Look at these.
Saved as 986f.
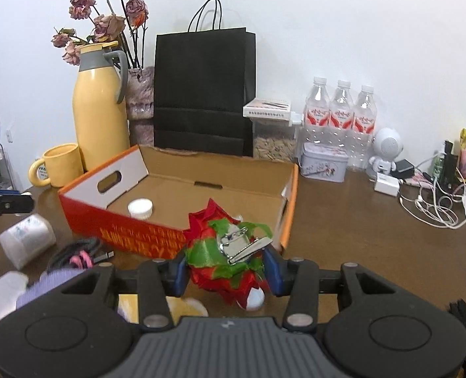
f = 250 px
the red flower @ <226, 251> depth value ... 0.117 metres
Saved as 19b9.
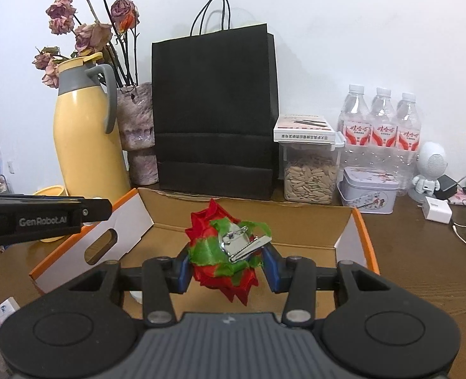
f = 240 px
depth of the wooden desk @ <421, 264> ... 0.250 metres
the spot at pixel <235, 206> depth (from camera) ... 0.319 metres
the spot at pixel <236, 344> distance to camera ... 0.046 metres
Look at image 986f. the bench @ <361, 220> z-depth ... 0.392 metres
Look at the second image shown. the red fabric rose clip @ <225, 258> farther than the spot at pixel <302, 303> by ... 0.050 metres
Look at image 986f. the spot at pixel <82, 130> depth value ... 0.489 metres
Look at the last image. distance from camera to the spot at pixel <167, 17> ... 0.456 metres
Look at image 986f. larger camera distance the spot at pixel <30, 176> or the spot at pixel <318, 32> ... The spot at pixel <318, 32>
